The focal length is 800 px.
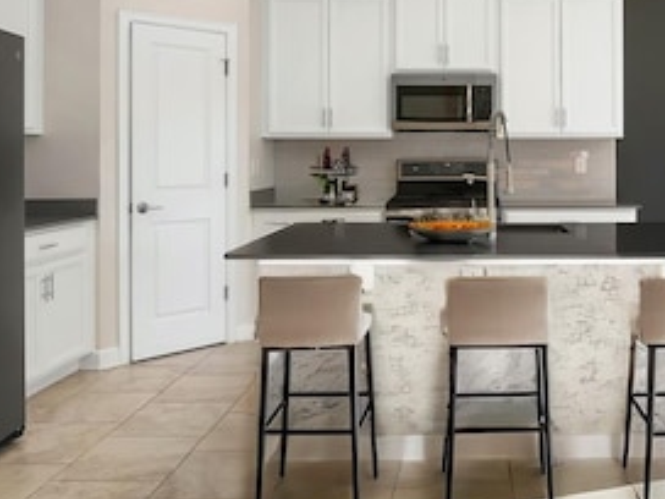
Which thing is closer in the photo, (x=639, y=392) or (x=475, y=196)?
(x=639, y=392)

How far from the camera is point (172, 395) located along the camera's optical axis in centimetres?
445

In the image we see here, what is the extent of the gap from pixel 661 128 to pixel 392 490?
12.5 ft

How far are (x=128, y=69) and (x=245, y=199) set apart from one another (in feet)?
3.65

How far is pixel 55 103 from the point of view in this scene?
4920 millimetres

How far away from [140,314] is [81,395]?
2.20 ft

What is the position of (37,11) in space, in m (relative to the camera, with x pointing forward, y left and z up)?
(4.81, 1.66, 1.39)

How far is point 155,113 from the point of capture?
198 inches

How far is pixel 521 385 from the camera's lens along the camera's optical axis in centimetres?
326

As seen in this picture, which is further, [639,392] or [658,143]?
[658,143]

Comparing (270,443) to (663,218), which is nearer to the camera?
(270,443)

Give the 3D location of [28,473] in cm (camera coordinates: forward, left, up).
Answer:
(355, 116, -86)

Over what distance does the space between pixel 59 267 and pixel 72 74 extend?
3.76 ft

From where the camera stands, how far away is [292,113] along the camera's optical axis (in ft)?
18.8

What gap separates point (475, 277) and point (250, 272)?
278 centimetres

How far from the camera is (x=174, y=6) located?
16.6 ft

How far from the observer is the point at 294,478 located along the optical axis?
10.9 feet

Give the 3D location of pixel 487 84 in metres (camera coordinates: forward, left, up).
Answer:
(5.43, -1.09, 1.16)

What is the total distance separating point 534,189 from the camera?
5.82 metres

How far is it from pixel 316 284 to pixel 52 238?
2.10 metres

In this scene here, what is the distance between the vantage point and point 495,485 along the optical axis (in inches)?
122
